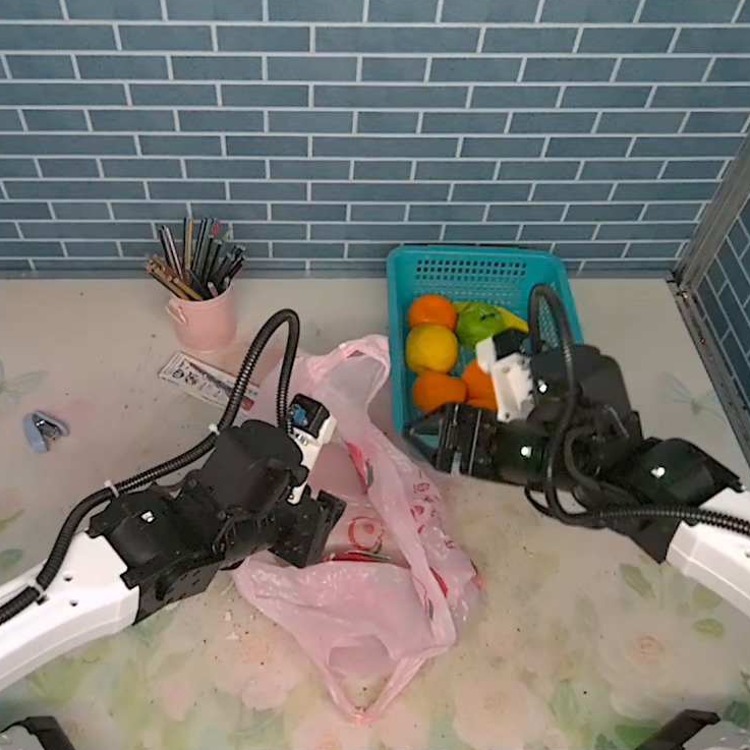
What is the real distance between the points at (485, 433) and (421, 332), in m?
0.401
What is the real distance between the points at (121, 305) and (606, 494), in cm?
84.3
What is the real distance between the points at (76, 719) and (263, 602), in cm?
25.4
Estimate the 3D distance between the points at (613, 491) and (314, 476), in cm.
48.8
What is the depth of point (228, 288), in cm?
105.8
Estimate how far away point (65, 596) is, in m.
0.493
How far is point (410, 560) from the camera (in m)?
0.815
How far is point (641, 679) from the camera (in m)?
0.844
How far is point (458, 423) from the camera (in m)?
0.687
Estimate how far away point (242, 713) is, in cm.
81.3
